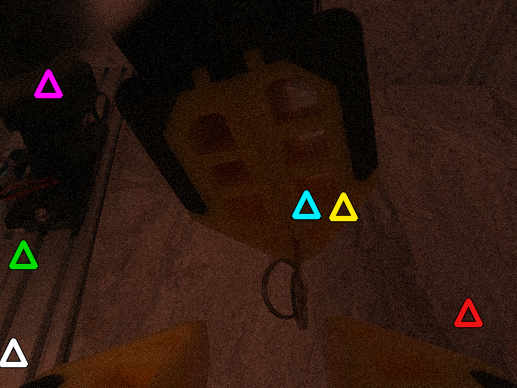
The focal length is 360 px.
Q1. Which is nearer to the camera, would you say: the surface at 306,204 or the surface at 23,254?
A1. The surface at 306,204

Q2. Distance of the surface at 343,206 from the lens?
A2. Roughly 9.4 centimeters

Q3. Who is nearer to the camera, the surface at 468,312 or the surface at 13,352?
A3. The surface at 13,352

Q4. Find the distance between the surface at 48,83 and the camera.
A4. Roughly 32.8 centimeters

